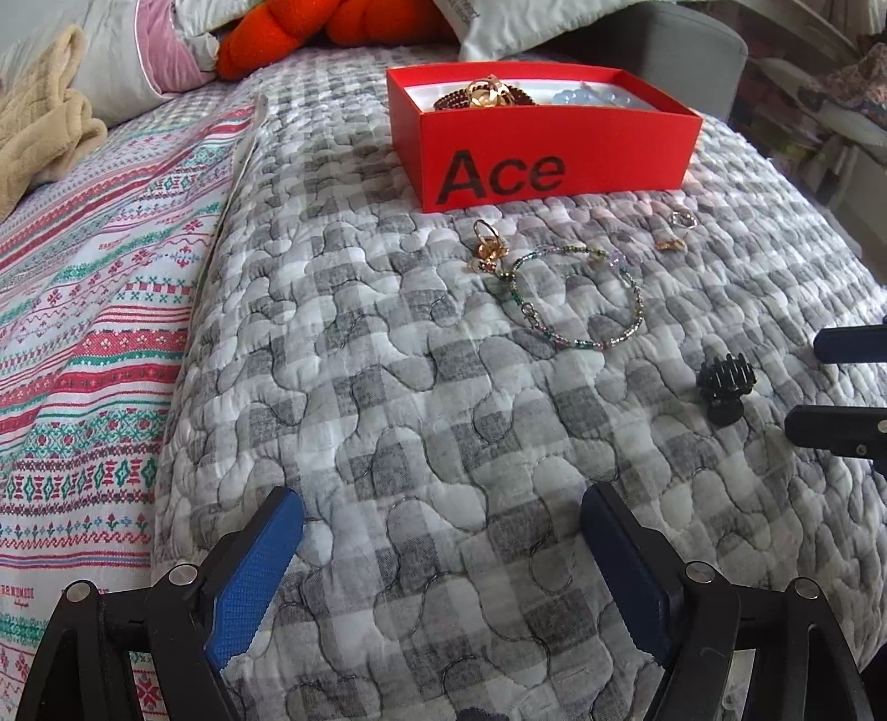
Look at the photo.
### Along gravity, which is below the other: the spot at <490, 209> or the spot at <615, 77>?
The spot at <490, 209>

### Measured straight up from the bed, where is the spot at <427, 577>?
About 0.0 cm

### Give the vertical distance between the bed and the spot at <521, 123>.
About 4.8 cm

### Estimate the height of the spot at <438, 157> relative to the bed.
About 3.2 cm

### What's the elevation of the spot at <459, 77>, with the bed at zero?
About 5.0 cm

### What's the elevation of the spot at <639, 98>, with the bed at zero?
About 4.8 cm

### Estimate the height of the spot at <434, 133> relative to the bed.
About 4.6 cm

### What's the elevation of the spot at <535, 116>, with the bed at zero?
About 5.2 cm

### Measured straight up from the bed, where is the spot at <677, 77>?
About 3.7 cm

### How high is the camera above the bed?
About 12.1 cm

